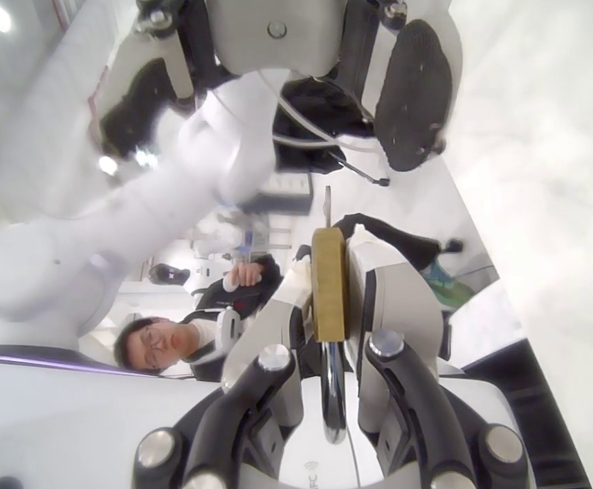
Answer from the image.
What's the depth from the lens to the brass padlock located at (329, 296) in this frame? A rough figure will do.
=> 10 centimeters
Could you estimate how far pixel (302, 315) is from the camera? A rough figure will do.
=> 10 centimeters
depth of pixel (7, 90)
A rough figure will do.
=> 374 centimeters
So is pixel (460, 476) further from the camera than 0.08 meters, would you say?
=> no
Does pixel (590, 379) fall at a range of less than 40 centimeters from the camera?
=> yes
